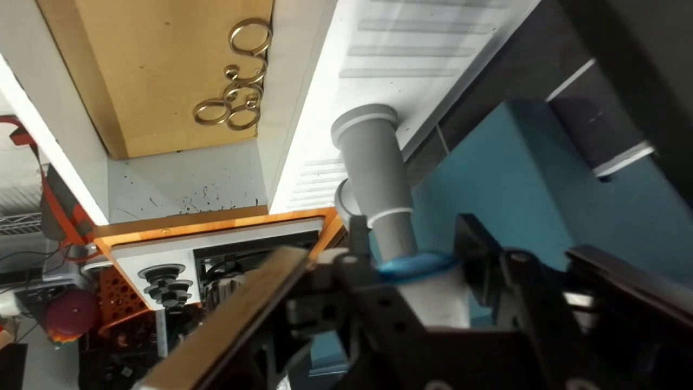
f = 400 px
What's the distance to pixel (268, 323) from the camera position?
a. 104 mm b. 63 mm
a

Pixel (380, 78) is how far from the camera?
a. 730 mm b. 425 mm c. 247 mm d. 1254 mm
c

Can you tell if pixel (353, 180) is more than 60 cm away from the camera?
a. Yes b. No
b

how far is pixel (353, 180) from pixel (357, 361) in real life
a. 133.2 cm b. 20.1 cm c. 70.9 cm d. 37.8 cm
b

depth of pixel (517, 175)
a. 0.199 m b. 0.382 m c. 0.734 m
a

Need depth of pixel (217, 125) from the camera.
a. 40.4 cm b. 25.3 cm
a

